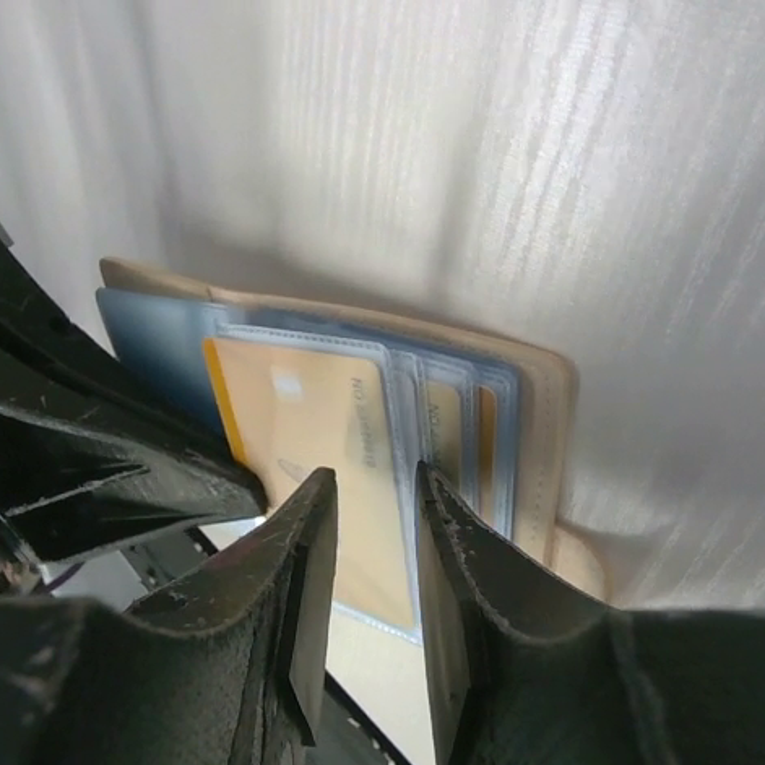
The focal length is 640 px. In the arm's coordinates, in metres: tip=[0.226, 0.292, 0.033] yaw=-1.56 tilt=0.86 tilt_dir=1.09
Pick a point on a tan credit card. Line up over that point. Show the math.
Tan credit card: pixel (301, 410)
Spot straight below the gripper: (400, 467)
Offset right in the picture ≈ -0.027 m
Offset up in the picture ≈ 0.008 m
Picture right, in the arm's axes = (cos(yaw), sin(yaw)) = (cos(-1.56), sin(-1.56)) = (0.011, -1.000)
Picture up, in the arm's axes = (-sin(yaw), cos(yaw)) = (1.000, 0.011)
Move = offset right · picture right + offset up · picture up = -0.027 · (0.011, -1.000) + 0.008 · (1.000, 0.011) = (0.008, 0.027) m
Target = tip + move = (0.226, 0.292) + (0.008, 0.027) = (0.234, 0.319) m
Length of the move = √(0.008² + 0.027²) = 0.028 m
Already lined up (within 0.02 m)? 0.028 ≥ 0.02, so no
